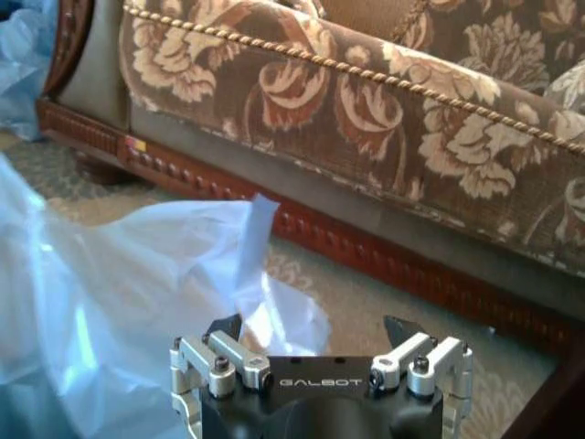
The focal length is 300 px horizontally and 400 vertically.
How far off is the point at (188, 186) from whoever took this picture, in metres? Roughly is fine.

approximately 0.78 metres

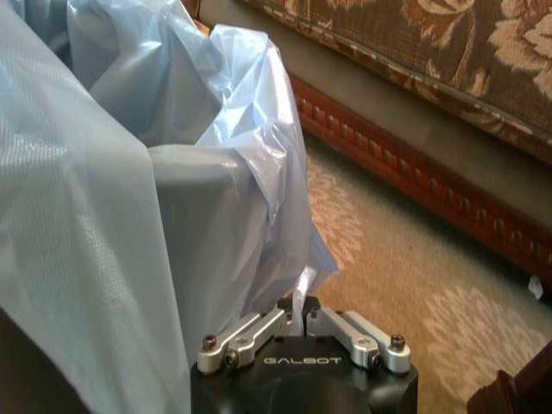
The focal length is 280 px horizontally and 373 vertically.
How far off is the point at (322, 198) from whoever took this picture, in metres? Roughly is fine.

approximately 0.71 metres

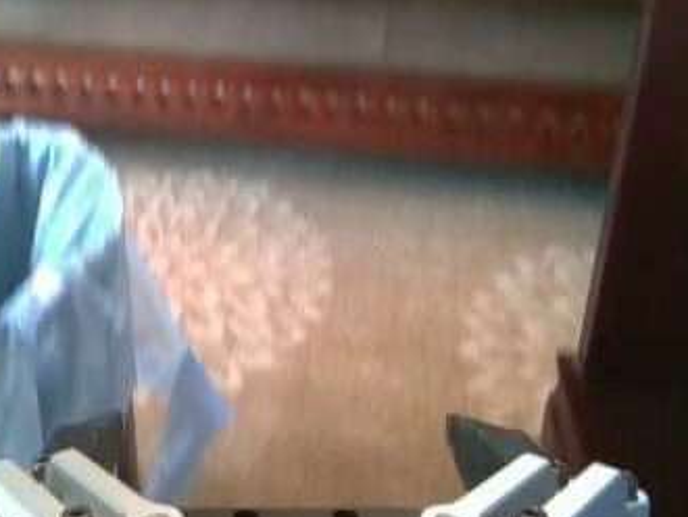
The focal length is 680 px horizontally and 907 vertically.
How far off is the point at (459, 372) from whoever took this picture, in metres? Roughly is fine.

approximately 0.74 metres

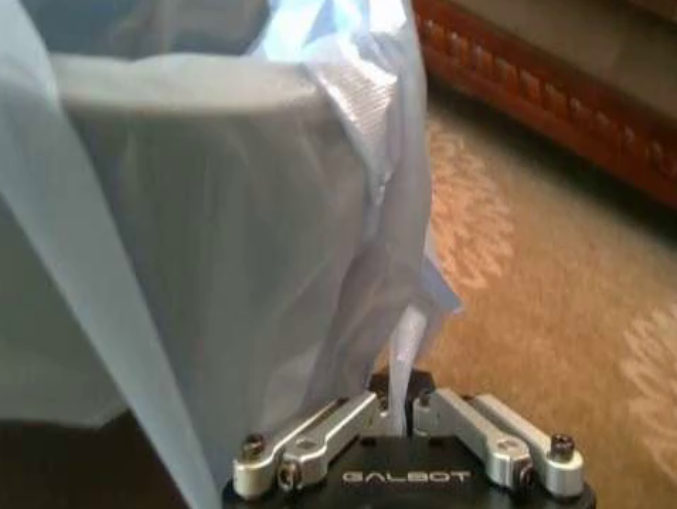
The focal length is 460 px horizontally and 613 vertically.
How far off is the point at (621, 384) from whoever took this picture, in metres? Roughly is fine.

approximately 0.49 metres

